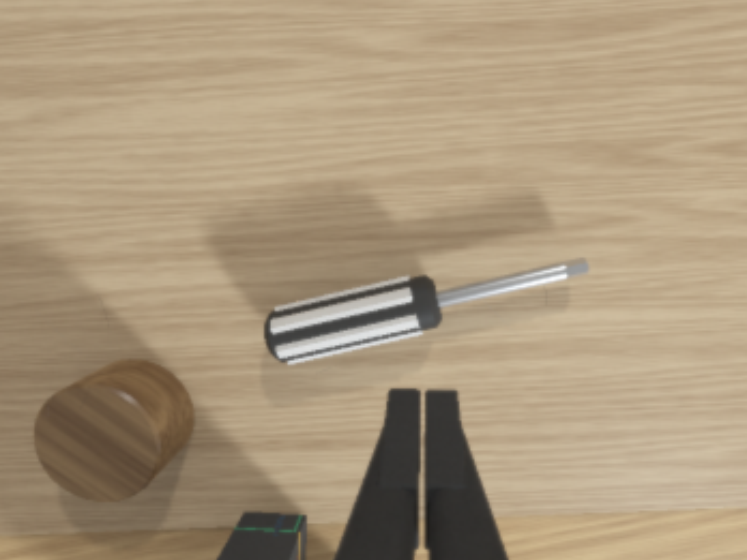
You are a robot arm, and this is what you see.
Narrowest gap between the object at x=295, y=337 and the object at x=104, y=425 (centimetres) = 5.4
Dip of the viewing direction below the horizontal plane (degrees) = 77
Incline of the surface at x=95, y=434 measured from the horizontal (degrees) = 0
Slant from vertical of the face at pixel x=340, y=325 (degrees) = 83
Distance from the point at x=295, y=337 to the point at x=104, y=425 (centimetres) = 9.0
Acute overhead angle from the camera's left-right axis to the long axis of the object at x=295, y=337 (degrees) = 15
